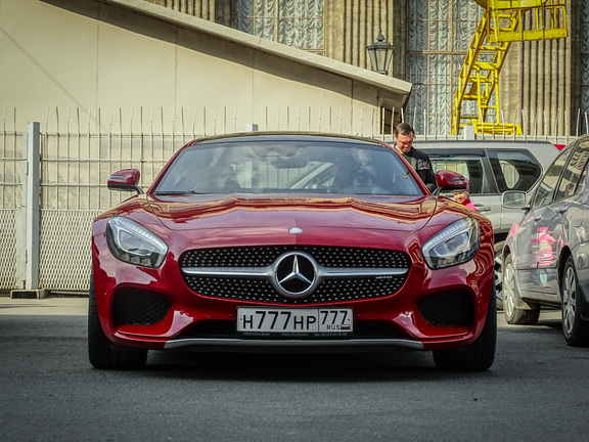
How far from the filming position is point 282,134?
8.08 metres

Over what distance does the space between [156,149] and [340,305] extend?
951cm

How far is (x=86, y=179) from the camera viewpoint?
15.5 meters

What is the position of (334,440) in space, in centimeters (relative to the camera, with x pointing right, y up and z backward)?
(15, -80, -452)

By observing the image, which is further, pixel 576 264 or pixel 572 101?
pixel 572 101

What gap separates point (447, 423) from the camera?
495cm

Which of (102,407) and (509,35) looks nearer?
(102,407)

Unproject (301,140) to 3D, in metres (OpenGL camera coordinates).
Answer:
(0.04, 0.52, -7.95)

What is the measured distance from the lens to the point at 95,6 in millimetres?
18604

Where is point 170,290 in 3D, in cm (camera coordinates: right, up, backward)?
(-62, -34, -617)

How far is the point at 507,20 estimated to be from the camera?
1210 inches

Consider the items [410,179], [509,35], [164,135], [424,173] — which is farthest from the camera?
[509,35]

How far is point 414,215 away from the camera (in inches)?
260

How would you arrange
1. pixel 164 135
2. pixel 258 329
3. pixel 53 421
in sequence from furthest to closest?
pixel 164 135
pixel 258 329
pixel 53 421

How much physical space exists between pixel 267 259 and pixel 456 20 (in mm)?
26516

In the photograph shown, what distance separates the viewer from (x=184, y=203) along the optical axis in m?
6.89

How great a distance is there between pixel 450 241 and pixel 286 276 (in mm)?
909

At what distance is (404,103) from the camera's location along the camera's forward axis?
19237mm

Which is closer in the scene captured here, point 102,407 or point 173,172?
point 102,407

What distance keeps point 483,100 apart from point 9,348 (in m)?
23.6

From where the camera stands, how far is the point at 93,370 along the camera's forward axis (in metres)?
6.60

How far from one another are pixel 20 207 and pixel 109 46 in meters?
4.16

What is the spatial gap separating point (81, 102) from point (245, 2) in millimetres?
13950
